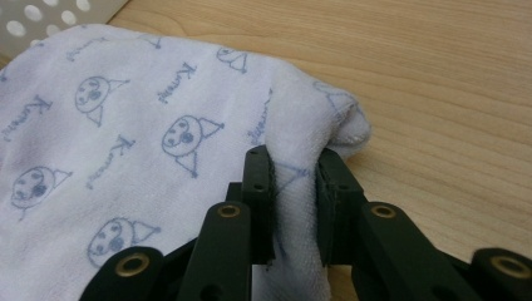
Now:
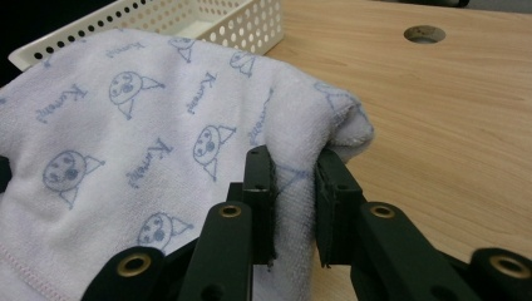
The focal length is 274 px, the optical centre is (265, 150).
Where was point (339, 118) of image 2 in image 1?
moved
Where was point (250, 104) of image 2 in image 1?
moved
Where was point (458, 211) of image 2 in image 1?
[514, 95]
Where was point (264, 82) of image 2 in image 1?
moved
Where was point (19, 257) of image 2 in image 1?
out of view
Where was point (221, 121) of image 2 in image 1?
moved
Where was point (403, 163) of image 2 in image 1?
[418, 34]
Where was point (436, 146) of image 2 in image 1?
[473, 0]
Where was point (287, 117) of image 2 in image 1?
moved
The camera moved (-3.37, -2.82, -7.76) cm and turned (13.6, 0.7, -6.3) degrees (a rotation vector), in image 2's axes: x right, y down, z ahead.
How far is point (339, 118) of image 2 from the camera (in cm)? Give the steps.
Match in image 1: it moved, so can't triangulate
Estimated depth ≈ 8.8 cm
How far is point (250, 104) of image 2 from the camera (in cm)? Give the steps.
Match in image 1: it moved, so can't triangulate
Estimated depth ≈ 10.5 cm
